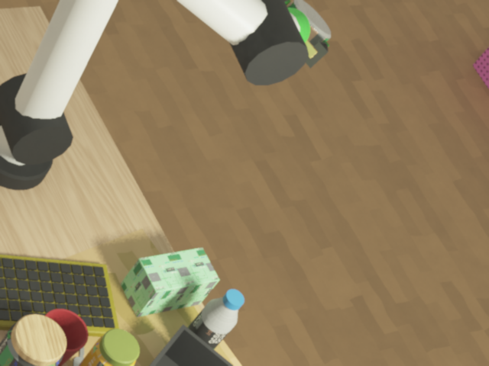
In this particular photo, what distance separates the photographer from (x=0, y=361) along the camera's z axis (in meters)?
2.113

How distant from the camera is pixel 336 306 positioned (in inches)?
151.06

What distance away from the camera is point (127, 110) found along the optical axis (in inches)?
154.12

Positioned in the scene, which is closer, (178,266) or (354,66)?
(178,266)

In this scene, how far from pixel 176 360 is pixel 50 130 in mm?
405

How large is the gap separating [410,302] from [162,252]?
1.608m

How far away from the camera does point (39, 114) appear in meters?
2.318

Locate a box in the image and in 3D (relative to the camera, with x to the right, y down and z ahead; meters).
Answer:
(169, 281), at (-0.116, 0.153, 2.352)

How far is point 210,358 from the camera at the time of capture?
2.314 metres

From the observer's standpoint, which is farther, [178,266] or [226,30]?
[178,266]

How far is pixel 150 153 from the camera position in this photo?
3.857 meters

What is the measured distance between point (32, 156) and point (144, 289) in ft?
0.891

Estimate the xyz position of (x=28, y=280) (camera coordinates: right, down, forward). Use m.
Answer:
(-0.326, 0.148, 2.301)

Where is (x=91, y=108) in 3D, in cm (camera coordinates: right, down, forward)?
(-26.3, -12.8, 261.2)

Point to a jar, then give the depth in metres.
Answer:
[33, 342], 2.092 metres

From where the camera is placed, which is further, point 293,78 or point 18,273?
point 293,78

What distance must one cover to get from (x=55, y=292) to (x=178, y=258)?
0.206 meters

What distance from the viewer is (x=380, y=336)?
151.47 inches

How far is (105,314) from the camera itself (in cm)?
232.8
